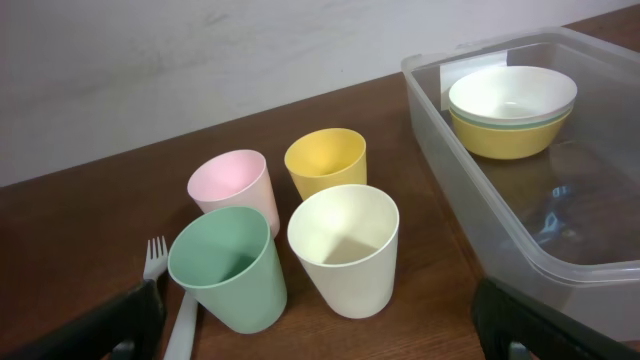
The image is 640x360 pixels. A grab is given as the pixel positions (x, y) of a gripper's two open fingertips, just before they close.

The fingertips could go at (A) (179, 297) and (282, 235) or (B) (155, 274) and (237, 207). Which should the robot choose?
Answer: A

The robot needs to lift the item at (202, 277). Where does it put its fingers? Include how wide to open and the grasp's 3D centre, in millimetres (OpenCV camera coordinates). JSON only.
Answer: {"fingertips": [[179, 301], [283, 234]], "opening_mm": 90, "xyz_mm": [-68, 66, 250]}

